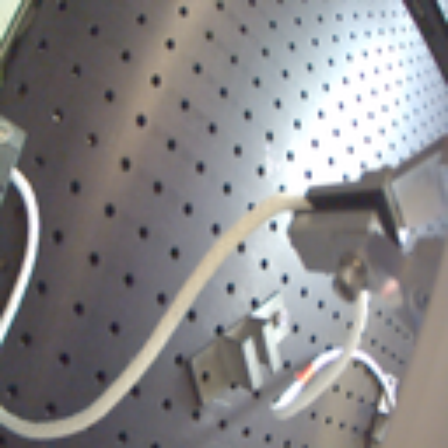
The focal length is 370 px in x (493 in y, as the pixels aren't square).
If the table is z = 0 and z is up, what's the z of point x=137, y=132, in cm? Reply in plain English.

Its height is 0.0 cm.

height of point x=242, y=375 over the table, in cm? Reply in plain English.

Its height is 1.9 cm.

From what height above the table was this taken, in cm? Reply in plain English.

It's 22.2 cm up.

